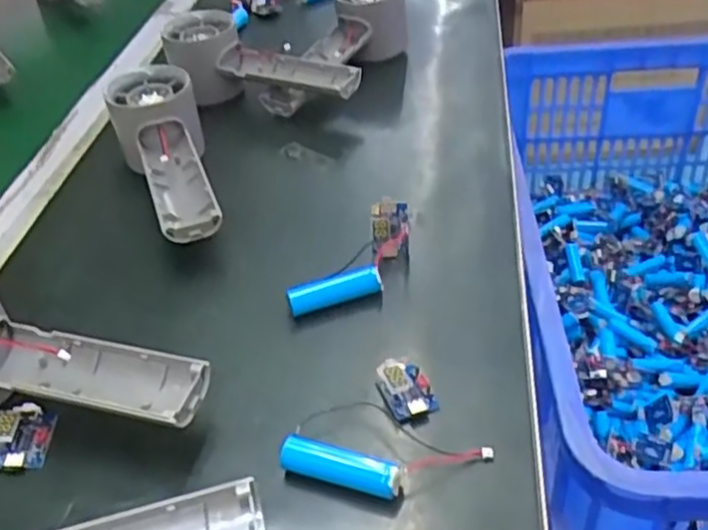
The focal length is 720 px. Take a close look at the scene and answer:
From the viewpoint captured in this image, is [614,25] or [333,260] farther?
[614,25]

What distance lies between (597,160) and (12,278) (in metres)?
0.708

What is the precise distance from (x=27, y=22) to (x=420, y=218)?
572 millimetres

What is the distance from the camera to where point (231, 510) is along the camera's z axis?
27.3 centimetres

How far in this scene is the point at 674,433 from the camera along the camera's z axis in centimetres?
61.1

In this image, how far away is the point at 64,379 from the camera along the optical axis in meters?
0.335

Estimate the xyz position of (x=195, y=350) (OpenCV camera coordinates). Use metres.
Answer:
(-0.082, 0.044, 0.378)

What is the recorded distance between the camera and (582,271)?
0.808 metres

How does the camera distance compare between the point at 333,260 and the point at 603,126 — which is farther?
the point at 603,126

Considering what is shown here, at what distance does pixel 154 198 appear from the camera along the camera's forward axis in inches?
16.62

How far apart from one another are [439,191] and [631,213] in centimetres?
49.1

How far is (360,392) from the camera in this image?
0.336 m

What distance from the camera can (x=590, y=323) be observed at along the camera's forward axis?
72.7 centimetres

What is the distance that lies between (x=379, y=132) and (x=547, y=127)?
422 mm

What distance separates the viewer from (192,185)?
435 millimetres

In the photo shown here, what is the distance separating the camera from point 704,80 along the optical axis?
0.841m

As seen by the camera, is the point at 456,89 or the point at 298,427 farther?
the point at 456,89

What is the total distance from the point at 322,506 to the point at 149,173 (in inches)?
9.32

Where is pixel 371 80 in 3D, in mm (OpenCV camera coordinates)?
(14, -147, 577)

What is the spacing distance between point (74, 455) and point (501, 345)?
20.7 centimetres

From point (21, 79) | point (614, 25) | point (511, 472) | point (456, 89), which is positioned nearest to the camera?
point (511, 472)

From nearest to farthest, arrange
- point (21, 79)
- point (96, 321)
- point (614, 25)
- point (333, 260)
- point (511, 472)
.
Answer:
point (511, 472) → point (96, 321) → point (333, 260) → point (21, 79) → point (614, 25)

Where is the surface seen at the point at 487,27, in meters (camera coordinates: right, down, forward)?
(0.111, -0.198, 0.603)
